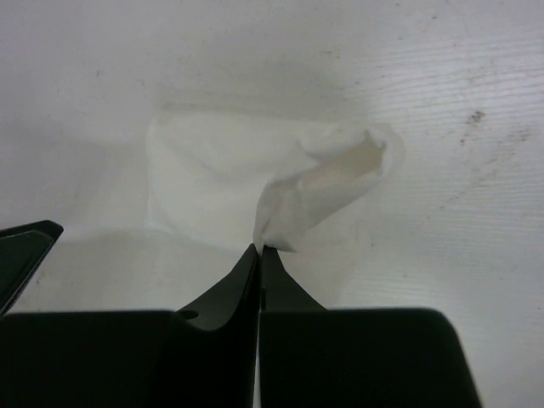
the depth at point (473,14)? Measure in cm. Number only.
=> 22
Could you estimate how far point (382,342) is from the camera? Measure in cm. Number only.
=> 3
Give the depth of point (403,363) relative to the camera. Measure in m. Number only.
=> 0.03
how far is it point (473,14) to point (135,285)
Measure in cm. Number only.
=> 37
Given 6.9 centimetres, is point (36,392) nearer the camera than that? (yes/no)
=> yes
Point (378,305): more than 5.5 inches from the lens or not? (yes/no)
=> yes
